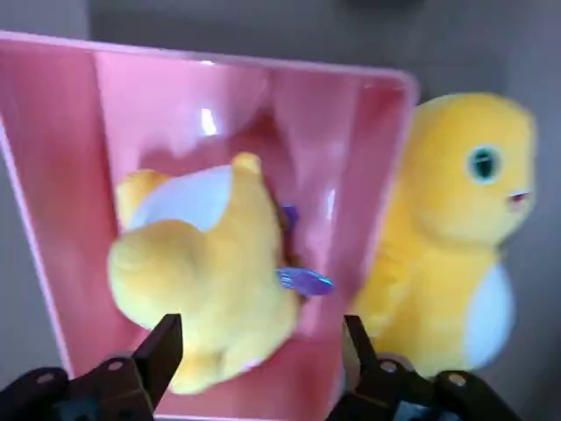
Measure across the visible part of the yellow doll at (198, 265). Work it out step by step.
Physical size: about 16.5 cm
Edges: (174, 178), (229, 378)
Size in pixels = sqrt((229 - 174)^2 + (378 - 178)^2) = 207 px
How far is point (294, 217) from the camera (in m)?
0.336
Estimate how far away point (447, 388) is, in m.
0.092
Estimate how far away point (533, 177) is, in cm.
32.6
